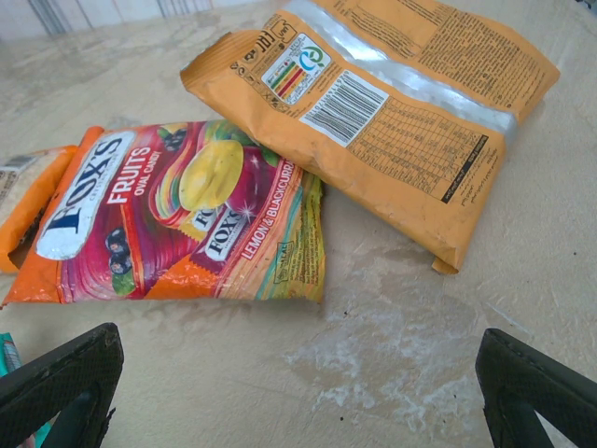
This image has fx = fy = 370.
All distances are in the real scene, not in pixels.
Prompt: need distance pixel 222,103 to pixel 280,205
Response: 6.5 cm

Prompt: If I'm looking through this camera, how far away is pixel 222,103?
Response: 19.6 cm

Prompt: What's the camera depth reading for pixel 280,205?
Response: 18.3 cm

